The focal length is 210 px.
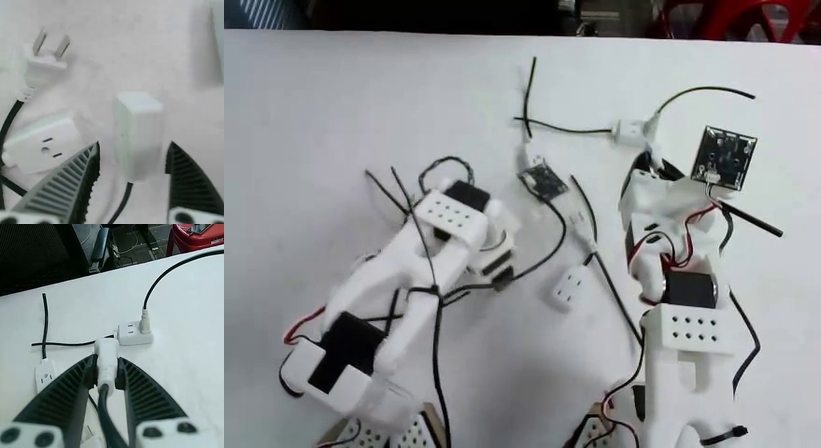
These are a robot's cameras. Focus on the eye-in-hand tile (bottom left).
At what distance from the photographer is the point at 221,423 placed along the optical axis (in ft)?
0.729

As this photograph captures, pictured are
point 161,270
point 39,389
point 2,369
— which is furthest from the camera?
point 161,270

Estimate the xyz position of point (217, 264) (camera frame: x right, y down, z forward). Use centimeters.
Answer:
(18.1, -12.2, 36.5)

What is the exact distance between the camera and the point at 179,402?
24.2 cm

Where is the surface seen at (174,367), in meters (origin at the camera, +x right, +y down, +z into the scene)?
(0.079, 0.039, 0.269)

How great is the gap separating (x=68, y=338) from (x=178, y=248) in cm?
86.1

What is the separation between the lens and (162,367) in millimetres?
272

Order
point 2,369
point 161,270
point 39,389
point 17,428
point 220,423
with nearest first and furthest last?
point 17,428
point 220,423
point 39,389
point 2,369
point 161,270

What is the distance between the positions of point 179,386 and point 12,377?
0.231 meters

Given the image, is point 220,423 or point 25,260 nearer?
point 220,423

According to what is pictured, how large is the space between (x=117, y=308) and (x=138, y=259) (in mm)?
1108

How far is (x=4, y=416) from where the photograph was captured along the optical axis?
27.4cm

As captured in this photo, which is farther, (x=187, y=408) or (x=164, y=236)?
(x=164, y=236)

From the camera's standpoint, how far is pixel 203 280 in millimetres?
350

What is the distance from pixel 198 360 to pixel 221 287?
14.1 centimetres

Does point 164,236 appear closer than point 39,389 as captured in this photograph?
No

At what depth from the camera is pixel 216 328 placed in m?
0.290

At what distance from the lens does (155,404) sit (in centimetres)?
9.1

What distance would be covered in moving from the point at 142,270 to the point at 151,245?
3.776ft

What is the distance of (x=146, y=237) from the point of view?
1.490 m

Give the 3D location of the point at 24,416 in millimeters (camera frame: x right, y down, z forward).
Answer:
(-34, 31, 83)

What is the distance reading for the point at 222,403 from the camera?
0.233 metres

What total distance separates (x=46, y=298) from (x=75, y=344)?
138 mm
